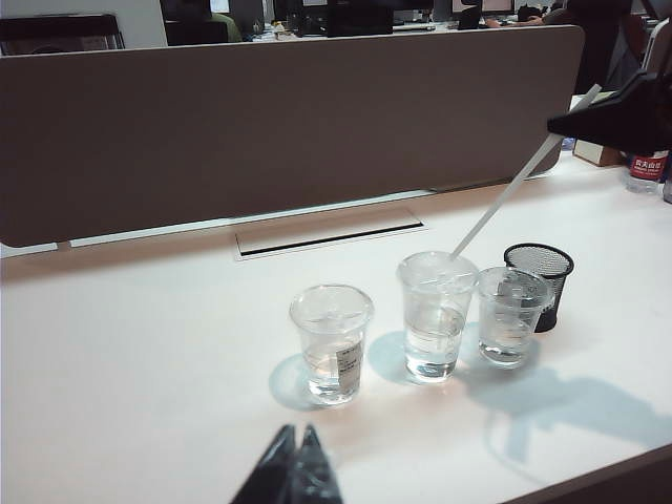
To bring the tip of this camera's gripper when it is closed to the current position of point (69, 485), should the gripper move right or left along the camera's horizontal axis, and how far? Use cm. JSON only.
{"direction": "left", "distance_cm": 27.3}

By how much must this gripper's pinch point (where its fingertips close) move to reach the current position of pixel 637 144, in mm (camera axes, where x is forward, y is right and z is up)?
(293, 246, 126)

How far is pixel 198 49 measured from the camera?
808 millimetres

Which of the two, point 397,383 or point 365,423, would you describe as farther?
point 397,383

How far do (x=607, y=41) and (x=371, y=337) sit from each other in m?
2.495

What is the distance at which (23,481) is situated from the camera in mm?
493

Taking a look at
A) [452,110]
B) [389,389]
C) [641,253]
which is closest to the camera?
[389,389]

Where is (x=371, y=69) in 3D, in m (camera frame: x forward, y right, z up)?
(0.914, 0.050, 0.351)

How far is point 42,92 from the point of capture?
2.539ft

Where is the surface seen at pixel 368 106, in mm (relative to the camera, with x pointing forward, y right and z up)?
(950, 46, 292)

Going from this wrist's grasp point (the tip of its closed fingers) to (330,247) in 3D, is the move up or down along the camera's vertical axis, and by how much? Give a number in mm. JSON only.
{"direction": "up", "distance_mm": 49}

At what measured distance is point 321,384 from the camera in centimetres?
56.2

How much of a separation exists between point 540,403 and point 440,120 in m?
0.641

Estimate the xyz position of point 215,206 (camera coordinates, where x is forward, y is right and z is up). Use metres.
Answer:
(0.965, -0.261, 0.095)

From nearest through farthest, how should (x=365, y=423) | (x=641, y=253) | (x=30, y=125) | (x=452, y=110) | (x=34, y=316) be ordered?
(x=365, y=423)
(x=34, y=316)
(x=30, y=125)
(x=641, y=253)
(x=452, y=110)

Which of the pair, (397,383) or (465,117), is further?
(465,117)

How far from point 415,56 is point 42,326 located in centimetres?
79.5

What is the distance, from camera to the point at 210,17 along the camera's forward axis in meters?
3.045

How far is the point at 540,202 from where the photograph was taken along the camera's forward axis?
1076 millimetres

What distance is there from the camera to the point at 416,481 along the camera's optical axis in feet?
1.598

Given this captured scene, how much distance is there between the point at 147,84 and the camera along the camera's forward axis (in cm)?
81.3

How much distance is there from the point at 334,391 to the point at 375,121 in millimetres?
599

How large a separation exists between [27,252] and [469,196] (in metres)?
0.927

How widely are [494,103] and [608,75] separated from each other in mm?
1873

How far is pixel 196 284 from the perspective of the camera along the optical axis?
0.811 metres

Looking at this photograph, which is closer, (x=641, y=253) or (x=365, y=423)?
(x=365, y=423)

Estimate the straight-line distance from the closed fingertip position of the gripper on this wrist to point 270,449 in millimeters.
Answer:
468
